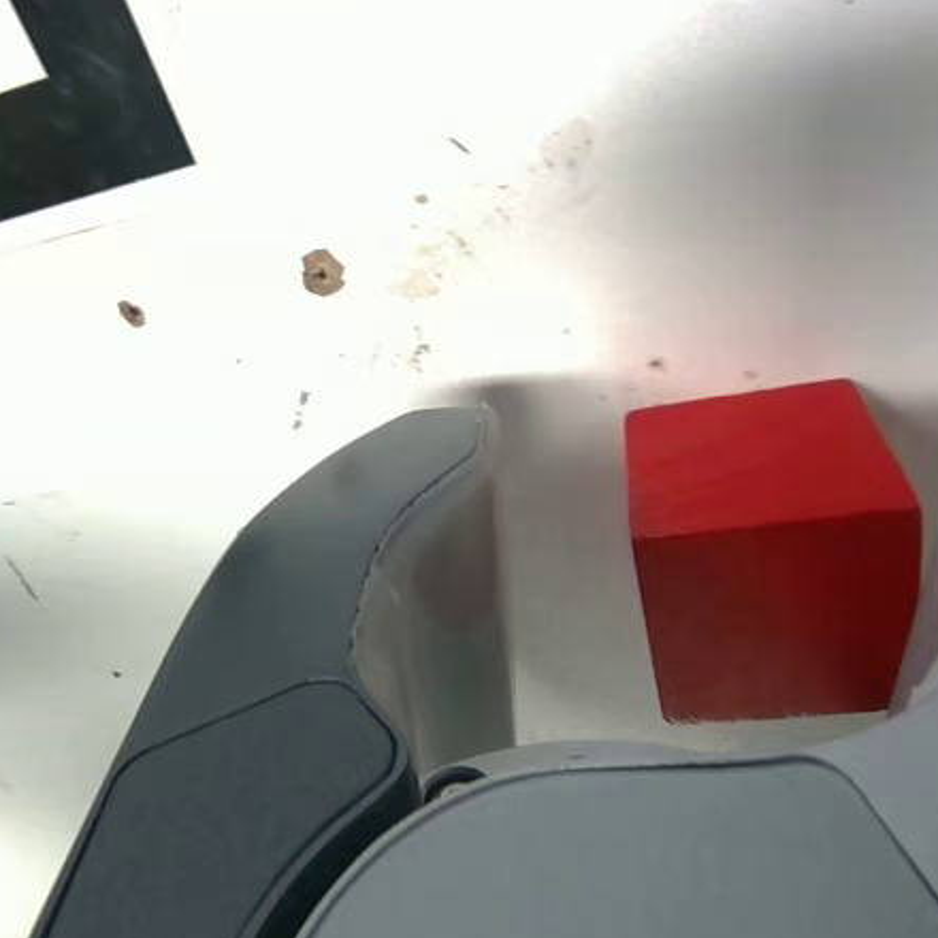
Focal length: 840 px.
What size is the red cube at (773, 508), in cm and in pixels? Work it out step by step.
Actual size ≈ 5.2 cm
Opposite edges: (757, 394), (802, 712)
Apparent size = √((802 − 757)² + (712 − 394)²) = 321 px
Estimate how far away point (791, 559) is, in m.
0.11
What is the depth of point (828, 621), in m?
0.12
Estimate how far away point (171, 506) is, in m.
0.18
